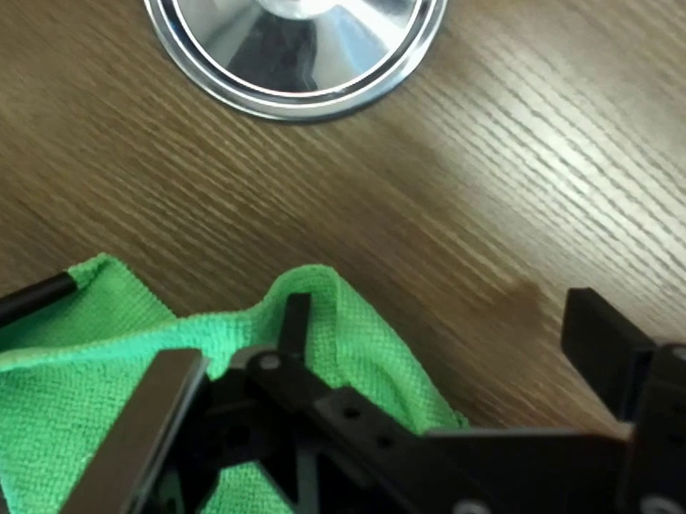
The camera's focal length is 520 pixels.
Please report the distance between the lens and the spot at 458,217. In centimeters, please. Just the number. 19
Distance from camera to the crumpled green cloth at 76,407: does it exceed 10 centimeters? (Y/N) Y
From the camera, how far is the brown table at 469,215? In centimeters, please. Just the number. 19
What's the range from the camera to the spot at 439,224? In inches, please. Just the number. 8
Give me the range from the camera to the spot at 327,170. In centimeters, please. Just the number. 19
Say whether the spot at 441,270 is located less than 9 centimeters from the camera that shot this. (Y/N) N
